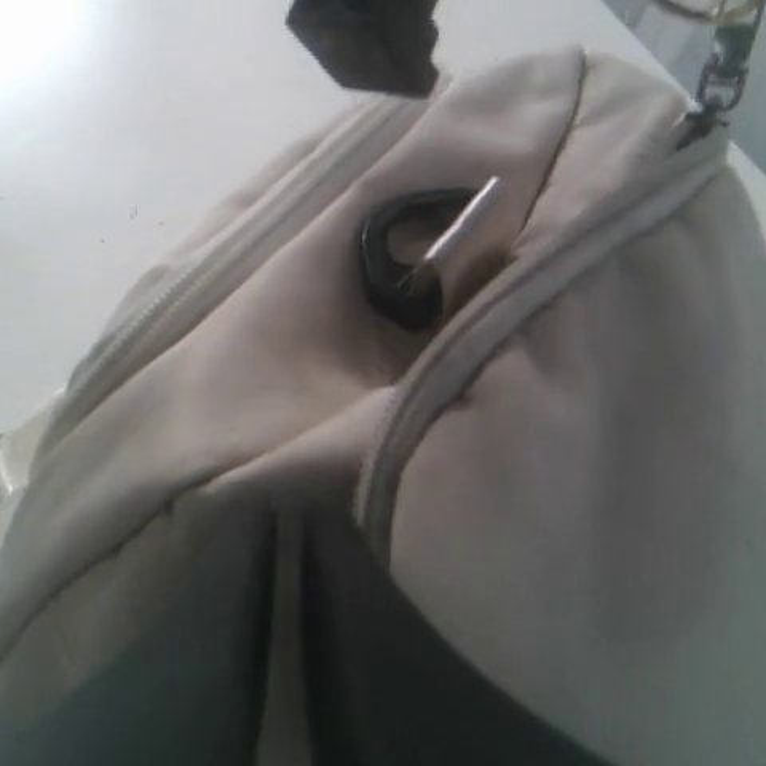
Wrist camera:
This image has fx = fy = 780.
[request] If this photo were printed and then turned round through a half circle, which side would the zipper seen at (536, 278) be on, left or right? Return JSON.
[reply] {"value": "left"}
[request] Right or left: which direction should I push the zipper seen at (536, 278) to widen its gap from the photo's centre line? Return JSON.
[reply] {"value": "right"}
